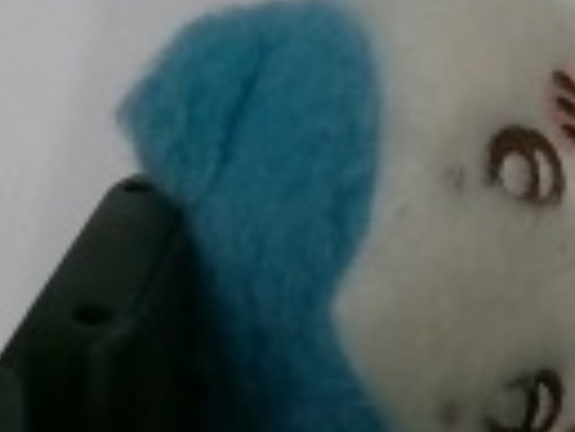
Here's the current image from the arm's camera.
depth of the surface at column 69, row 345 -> 68 millimetres
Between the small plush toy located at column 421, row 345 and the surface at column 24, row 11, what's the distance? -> 143 millimetres
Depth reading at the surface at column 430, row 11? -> 82 millimetres
